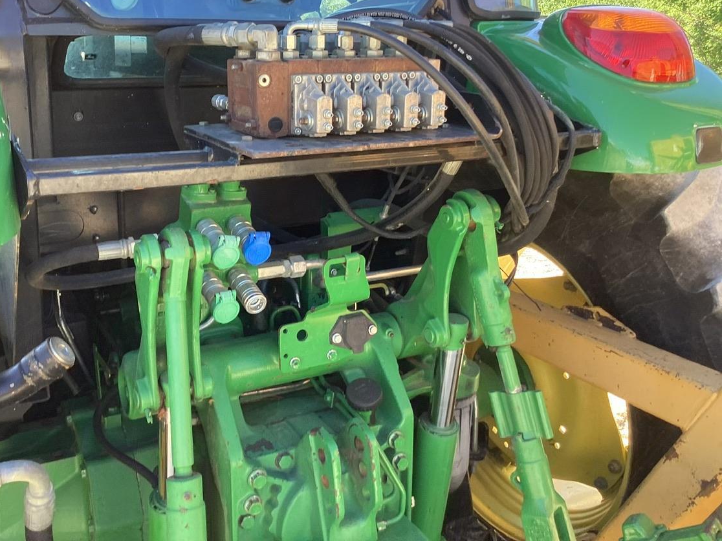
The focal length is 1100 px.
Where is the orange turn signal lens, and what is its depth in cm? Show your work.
Position in the image: (631, 43)
Edges: (563, 18), (694, 66)
Span in the image = √((694 - 563)² + (66 - 18)²) = 140 px
Actual span ≈ 28.0 cm
Depth = focal length · actual span / span in the image = 1100 · 28.0 / 140 = 220.0 cm
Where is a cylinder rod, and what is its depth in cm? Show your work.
Position in the image: (444, 386)
Edges: (438, 427), (451, 349)
Span in the image = √((451 - 438)² + (427 - 349)²) = 79 px
Actual span ≈ 16.3 cm
Depth = focal length · actual span / span in the image = 1100 · 16.3 / 79 = 227.0 cm
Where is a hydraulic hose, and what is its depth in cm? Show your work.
Position in the image: (457, 103)
Edges: (344, 21), (528, 221)
Span in the image = √((528 - 344)² + (221 - 21)²) = 272 px
Actual span ≈ 45.5 cm
Depth = focal length · actual span / span in the image = 1100 · 45.5 / 272 = 184.0 cm
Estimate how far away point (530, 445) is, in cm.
207.2
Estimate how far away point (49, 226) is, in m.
2.24
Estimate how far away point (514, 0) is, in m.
2.62
